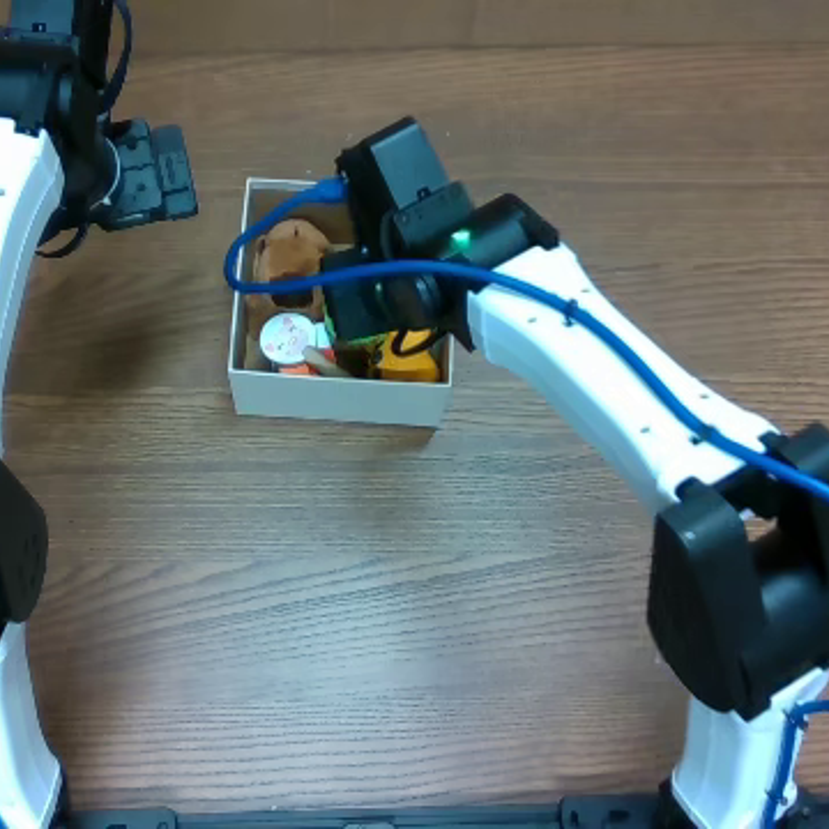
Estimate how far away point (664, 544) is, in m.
0.47
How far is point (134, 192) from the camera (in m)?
0.73
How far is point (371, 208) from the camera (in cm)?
68.0
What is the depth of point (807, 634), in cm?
49.5
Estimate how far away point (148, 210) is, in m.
0.73
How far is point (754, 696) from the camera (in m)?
0.50
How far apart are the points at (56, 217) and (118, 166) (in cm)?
5.9
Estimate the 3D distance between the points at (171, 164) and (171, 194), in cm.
2.2
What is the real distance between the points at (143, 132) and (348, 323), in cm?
19.8
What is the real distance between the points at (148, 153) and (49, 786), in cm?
42.9
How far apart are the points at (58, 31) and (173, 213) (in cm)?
16.6
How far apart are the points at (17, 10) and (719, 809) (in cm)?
63.7
